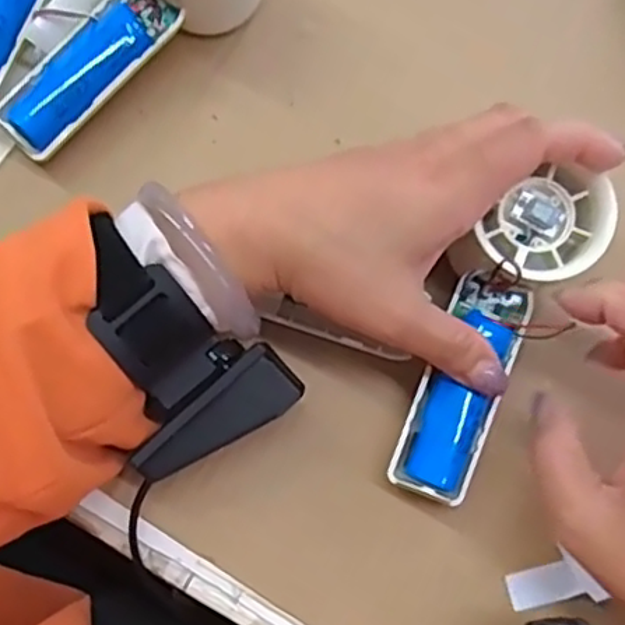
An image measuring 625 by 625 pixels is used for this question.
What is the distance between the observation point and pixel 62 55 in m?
0.354

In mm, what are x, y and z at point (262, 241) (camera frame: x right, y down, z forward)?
(-18, -25, 279)

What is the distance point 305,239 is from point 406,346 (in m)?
0.058

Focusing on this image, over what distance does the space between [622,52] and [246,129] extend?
190 mm

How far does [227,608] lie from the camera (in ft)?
1.045

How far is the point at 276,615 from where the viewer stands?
0.320 m

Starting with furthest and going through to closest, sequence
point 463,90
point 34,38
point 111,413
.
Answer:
point 463,90
point 34,38
point 111,413

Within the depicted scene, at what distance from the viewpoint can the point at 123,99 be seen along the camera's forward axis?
370 mm

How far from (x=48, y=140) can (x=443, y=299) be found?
18.9 cm

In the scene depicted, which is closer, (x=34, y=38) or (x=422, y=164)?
(x=422, y=164)

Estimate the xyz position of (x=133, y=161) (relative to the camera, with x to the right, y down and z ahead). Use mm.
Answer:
(-85, -71, 371)

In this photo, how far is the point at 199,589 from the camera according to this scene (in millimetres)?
320

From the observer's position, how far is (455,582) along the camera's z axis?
327 millimetres

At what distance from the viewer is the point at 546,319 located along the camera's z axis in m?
0.342

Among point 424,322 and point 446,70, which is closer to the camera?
point 424,322

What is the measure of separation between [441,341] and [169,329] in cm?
10.3

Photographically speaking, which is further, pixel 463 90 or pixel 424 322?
pixel 463 90

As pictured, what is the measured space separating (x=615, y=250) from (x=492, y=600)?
0.555 ft

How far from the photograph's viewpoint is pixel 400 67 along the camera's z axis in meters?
0.397

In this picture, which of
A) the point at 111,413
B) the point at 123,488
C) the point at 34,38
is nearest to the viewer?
the point at 111,413

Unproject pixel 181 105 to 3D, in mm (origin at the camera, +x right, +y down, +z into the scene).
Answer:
(-63, -98, 376)

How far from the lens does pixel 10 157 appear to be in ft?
1.197

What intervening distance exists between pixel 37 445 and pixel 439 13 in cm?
29.1
